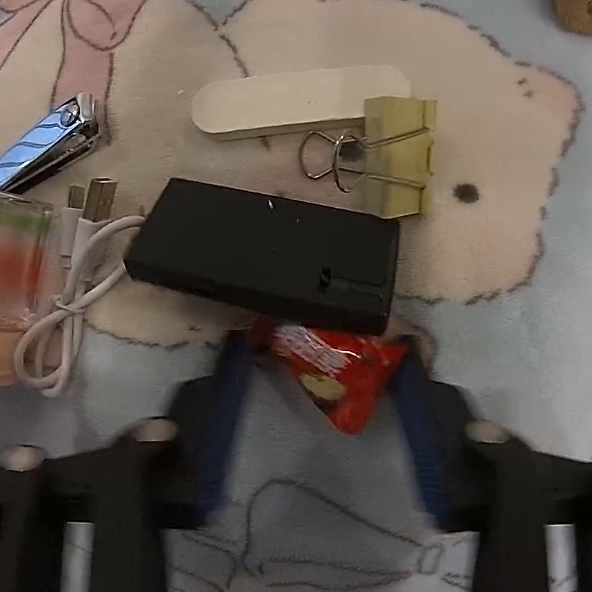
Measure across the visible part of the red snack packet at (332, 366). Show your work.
Real span: about 3.2 cm
Opposite edges: (272, 334), (382, 392)
Span in the image = sqrt((382 - 272)^2 + (392 - 334)^2) = 124 px
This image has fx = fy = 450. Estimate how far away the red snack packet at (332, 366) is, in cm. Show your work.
Distance from the camera = focal length * real span / span in the image = 450 * 3.2 / 124 = 11.6 cm
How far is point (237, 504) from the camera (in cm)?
11.7
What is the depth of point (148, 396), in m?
0.12
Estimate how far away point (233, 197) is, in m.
0.12
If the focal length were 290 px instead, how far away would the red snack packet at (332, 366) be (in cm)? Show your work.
Distance from the camera = focal length * real span / span in the image = 290 * 3.2 / 124 = 7.5 cm
